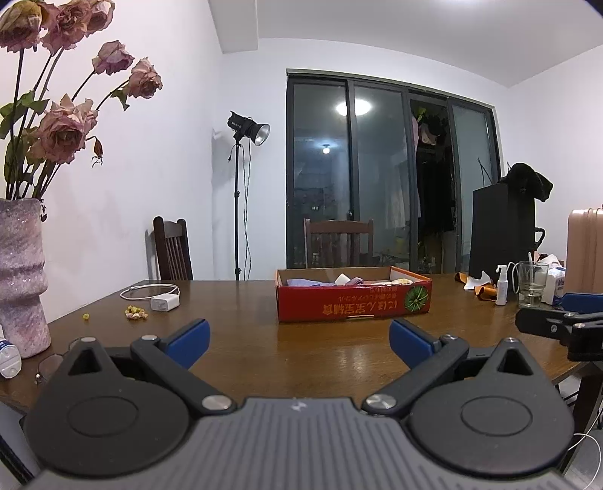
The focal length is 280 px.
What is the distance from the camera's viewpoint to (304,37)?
2.048 metres

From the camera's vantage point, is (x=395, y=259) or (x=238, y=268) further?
(x=395, y=259)

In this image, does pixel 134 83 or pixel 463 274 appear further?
pixel 463 274

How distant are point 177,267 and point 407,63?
8.942 feet

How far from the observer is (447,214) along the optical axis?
249.1 cm

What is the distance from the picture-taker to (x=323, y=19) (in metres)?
1.769

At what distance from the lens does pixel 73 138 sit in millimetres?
220

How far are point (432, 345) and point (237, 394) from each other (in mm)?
244

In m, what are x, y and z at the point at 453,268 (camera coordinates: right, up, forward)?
(1.520, -0.160, 2.511)

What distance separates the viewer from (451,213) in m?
2.481

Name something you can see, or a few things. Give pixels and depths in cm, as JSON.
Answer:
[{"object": "red cardboard box", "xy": [354, 303], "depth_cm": 54.1}, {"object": "desk", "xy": [233, 301], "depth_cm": 66.7}]

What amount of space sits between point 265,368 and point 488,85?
11.786 feet

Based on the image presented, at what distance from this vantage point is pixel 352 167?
2.328m

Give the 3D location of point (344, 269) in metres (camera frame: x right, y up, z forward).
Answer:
(0.121, -0.047, 0.766)

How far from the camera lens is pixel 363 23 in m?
1.804

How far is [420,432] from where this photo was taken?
0.155 ft

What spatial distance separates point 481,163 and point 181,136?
279.2cm

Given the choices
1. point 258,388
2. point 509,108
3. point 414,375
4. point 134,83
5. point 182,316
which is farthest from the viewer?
point 509,108
